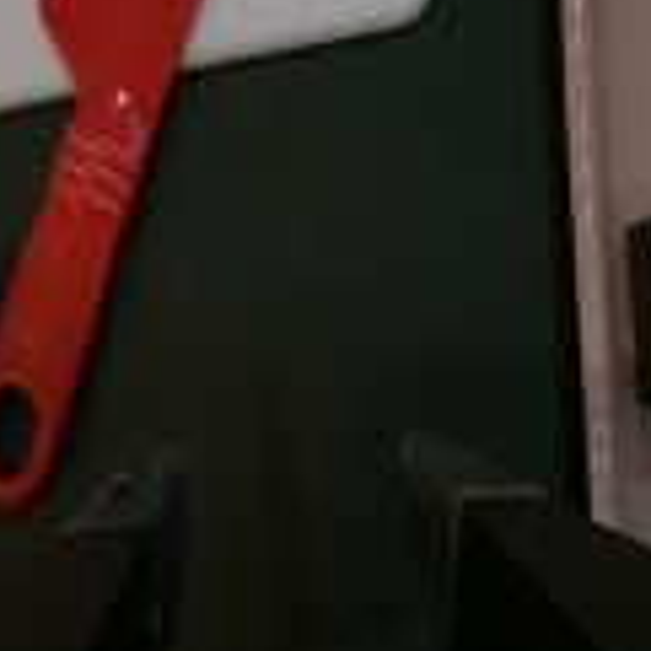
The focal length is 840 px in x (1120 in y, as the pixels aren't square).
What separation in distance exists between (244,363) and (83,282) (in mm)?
44

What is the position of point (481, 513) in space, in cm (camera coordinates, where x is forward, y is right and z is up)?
(11.1, 2.0, -1.8)

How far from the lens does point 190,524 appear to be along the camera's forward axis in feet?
0.719

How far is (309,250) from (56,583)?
13.4 cm

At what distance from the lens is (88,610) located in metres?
0.092

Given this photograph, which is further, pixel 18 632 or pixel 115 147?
pixel 115 147

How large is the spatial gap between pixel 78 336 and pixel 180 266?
0.030 metres

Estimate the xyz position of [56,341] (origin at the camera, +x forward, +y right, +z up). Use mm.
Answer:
(211, -69, -3)

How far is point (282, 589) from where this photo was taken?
0.220m

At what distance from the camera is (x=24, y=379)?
210mm

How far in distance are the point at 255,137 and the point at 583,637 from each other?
157 mm

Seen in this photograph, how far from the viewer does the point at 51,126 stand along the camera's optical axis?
220mm

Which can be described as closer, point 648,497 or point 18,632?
point 18,632

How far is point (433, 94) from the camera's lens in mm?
225

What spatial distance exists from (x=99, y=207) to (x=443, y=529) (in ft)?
0.412

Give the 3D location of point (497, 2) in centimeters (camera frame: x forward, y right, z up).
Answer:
(22.6, 4.4, 6.2)

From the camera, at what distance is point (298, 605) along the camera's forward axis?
22.0 centimetres

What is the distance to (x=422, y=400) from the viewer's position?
0.223m

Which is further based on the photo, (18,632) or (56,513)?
(56,513)

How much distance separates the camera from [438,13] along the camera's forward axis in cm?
22.5
